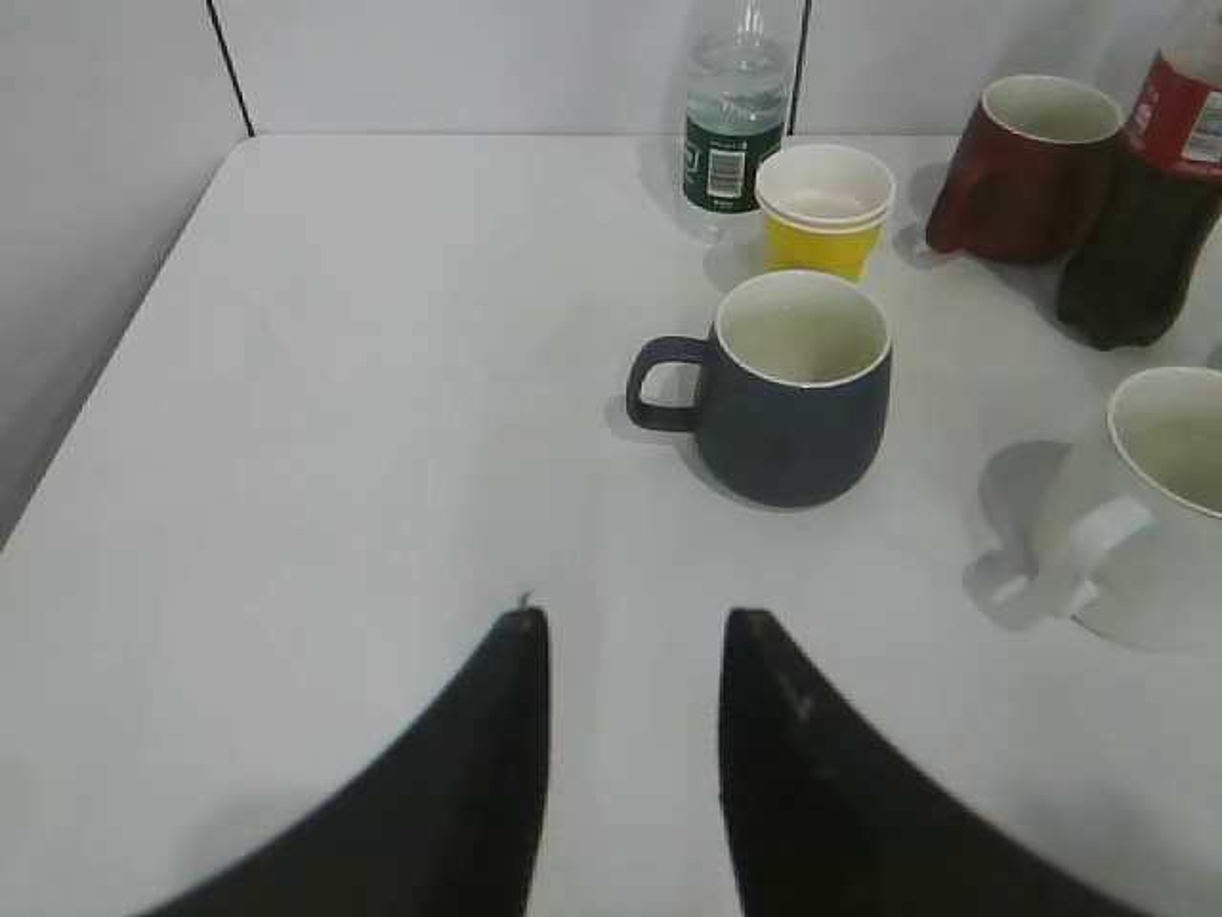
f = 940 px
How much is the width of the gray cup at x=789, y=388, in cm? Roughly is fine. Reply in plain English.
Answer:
The gray cup at x=789, y=388 is roughly 9 cm across.
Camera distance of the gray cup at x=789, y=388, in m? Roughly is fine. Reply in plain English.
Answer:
The depth of the gray cup at x=789, y=388 is 0.39 m.
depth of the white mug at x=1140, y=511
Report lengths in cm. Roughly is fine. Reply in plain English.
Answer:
In camera coordinates, the white mug at x=1140, y=511 has a depth of 34 cm.
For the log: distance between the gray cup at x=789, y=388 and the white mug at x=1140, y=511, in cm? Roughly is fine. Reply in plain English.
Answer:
Going straight from the gray cup at x=789, y=388 to the white mug at x=1140, y=511 covers 13 cm.
